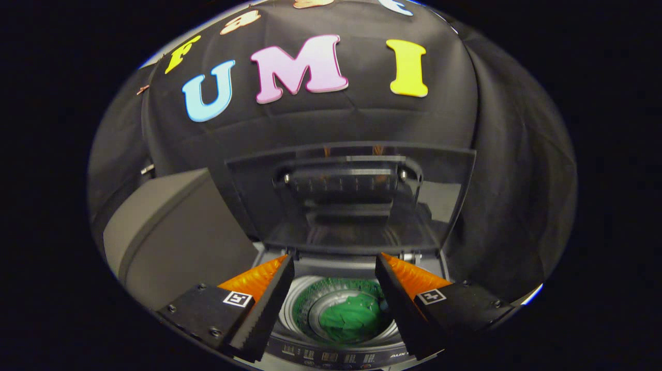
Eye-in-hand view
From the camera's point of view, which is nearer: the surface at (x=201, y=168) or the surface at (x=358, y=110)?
surface at (x=358, y=110)
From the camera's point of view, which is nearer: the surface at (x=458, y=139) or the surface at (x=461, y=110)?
surface at (x=461, y=110)
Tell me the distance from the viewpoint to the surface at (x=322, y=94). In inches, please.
20.2
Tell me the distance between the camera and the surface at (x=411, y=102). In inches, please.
20.0
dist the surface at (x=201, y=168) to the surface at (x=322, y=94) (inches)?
29.9
